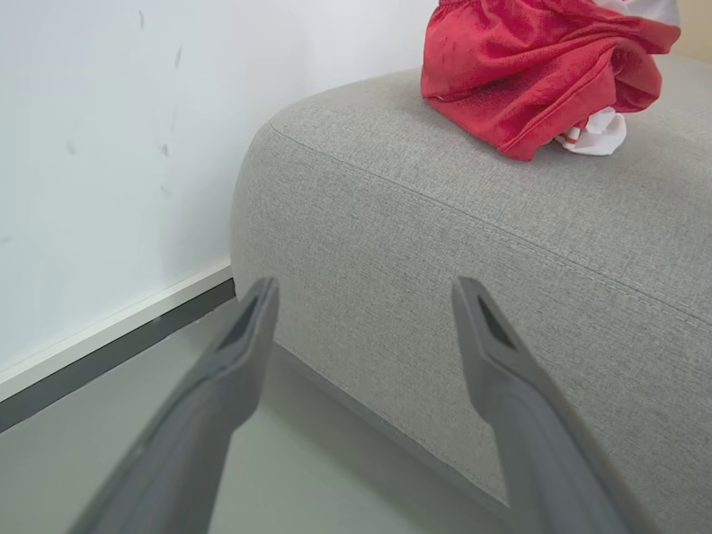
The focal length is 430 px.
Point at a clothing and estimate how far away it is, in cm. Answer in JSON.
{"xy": [551, 27], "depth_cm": 31.2}
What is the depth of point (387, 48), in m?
0.71
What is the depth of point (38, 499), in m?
0.40
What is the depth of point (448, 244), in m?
0.31
